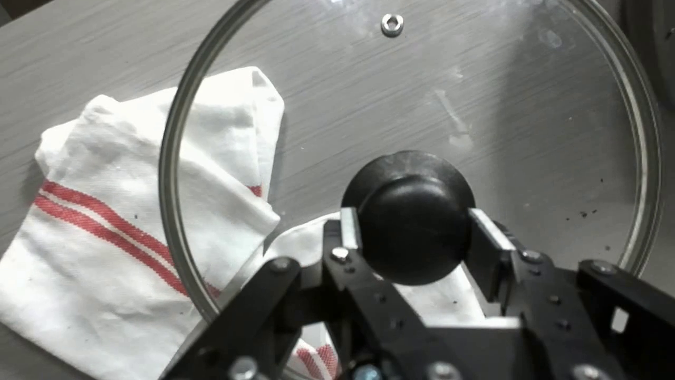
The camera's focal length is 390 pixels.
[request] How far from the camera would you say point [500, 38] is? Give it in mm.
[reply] 281 mm
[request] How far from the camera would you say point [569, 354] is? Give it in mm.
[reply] 77 mm
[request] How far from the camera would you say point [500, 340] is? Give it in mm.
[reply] 92 mm
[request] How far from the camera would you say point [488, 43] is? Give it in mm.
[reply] 281 mm
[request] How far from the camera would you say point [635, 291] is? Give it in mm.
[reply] 107 mm
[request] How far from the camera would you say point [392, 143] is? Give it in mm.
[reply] 299 mm
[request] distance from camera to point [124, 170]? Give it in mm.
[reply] 264 mm
